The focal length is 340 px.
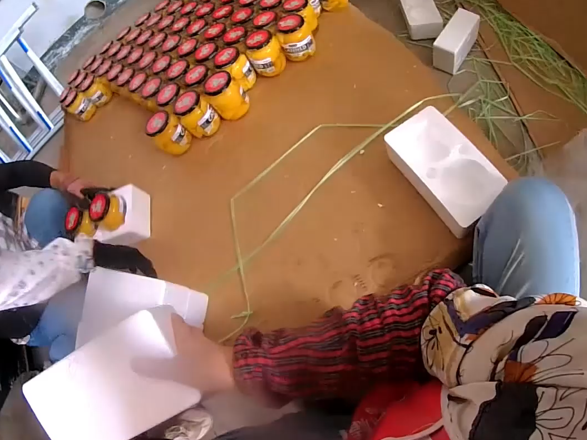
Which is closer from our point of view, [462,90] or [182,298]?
[182,298]

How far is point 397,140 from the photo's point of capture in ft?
1.92

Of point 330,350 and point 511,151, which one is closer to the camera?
point 330,350

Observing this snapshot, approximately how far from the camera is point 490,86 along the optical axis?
2.894ft

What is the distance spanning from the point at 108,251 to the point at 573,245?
2.602 ft

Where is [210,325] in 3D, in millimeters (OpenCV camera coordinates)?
(-170, 210, 651)

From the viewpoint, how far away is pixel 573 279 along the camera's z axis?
35.0 cm

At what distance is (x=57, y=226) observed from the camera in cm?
77.1

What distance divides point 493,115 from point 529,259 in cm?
65.2

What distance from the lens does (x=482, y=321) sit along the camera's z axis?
232 millimetres

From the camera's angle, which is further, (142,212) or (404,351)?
(142,212)

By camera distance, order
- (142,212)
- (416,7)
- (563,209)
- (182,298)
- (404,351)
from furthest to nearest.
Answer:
1. (416,7)
2. (142,212)
3. (182,298)
4. (563,209)
5. (404,351)

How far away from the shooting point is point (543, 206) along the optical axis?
0.37m

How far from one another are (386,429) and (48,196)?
987 millimetres

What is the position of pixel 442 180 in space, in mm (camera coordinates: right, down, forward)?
(249, -70, 536)

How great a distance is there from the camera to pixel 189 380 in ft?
1.05

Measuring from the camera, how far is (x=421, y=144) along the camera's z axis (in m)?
0.57

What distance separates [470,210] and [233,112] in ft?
1.85

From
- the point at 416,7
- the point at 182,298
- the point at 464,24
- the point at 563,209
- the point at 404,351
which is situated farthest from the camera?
the point at 416,7

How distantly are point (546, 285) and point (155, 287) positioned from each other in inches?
23.82

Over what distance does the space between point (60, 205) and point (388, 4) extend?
1351mm

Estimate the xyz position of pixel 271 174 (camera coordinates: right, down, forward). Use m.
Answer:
(-0.048, -0.097, 0.729)

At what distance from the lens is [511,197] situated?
0.41 meters
